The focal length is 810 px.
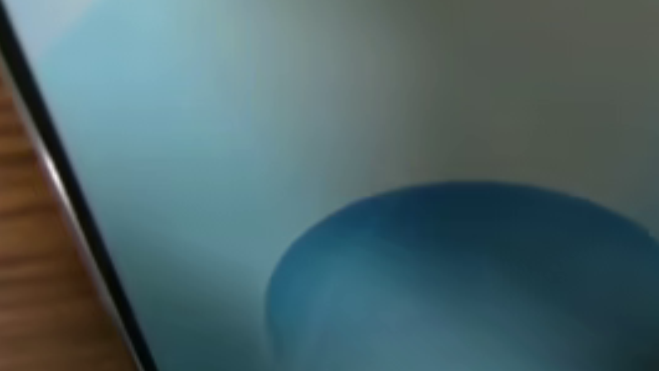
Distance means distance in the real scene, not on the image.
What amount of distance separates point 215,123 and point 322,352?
28mm

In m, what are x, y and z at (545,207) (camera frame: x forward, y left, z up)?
(0.067, -0.018, -0.002)

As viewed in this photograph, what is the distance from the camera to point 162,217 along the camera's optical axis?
0.072 m

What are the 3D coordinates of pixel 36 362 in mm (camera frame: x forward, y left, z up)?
(99, 32, -19)

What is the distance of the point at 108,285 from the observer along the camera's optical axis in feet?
0.257

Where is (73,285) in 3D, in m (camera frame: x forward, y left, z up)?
(0.093, 0.026, -0.010)

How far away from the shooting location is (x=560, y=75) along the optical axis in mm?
58

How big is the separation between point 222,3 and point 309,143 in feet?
0.043

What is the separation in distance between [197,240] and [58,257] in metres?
0.023

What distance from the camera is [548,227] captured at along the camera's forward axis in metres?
0.068

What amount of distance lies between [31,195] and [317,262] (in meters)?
0.030

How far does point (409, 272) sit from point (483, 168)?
0.045 ft

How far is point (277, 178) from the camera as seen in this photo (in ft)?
0.222

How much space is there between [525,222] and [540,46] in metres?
0.018

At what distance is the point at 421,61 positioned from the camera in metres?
0.059

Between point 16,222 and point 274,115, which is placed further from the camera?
point 16,222

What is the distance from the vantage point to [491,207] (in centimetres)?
6.7

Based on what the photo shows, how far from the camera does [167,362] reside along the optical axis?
85 mm

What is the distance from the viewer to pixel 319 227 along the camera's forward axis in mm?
71

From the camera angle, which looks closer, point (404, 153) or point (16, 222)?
point (404, 153)

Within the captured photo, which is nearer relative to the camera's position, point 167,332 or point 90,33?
point 90,33
